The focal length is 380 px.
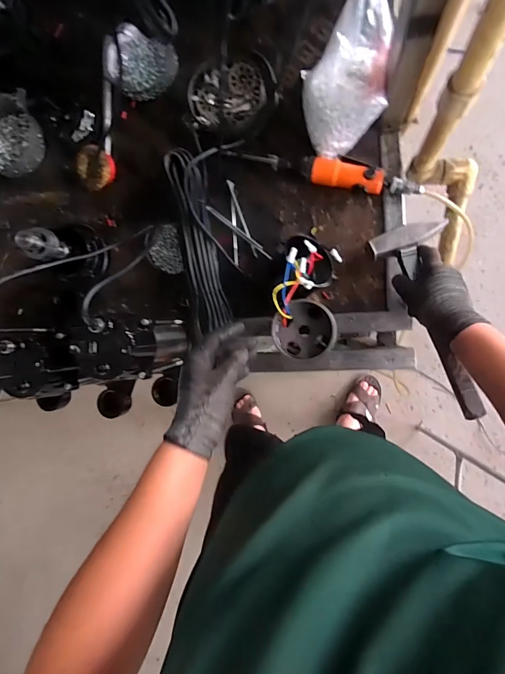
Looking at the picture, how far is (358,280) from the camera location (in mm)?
674

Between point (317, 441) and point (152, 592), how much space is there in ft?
0.785

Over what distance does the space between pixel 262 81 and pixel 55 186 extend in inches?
17.82

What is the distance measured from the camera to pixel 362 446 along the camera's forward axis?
1.464 ft

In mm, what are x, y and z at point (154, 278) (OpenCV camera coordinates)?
(-187, -112, 726)

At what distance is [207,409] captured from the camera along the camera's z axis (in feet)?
1.393

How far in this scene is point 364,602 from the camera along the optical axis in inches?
9.95

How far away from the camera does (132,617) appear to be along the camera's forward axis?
1.194 ft

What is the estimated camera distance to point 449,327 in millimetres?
505

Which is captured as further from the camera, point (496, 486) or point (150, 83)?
point (496, 486)

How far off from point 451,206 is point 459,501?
52.2cm

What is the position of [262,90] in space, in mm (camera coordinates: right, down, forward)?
(18, -441, 681)

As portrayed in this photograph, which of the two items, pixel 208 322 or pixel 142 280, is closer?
pixel 208 322

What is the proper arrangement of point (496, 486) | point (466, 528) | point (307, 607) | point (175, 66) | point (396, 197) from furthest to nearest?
1. point (496, 486)
2. point (175, 66)
3. point (396, 197)
4. point (466, 528)
5. point (307, 607)

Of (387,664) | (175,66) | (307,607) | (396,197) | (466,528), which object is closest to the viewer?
(387,664)

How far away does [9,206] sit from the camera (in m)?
0.767

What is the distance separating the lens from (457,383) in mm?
550

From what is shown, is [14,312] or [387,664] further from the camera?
[14,312]

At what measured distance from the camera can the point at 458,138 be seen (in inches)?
52.90

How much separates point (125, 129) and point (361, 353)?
0.618m

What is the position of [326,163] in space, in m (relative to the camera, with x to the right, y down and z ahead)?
(0.122, -0.288, 0.632)

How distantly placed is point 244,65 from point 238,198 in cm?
23.2

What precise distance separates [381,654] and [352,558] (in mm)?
68
